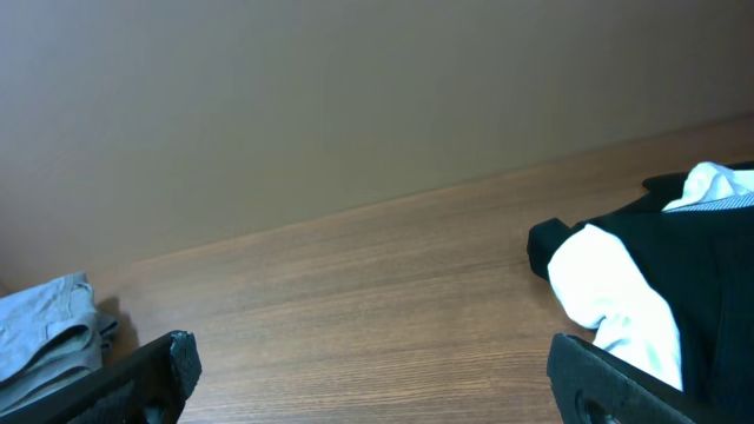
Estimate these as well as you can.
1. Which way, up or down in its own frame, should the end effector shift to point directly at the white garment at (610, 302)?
down
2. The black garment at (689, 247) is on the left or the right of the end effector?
right
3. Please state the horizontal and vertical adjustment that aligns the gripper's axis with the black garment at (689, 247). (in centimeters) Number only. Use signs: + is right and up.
(26.6, -9.1)
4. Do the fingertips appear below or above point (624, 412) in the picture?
above
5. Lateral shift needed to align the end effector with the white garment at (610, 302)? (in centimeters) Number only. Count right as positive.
17.6
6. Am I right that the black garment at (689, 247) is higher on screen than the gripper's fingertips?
yes
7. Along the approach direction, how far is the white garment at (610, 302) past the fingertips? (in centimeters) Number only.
15.9
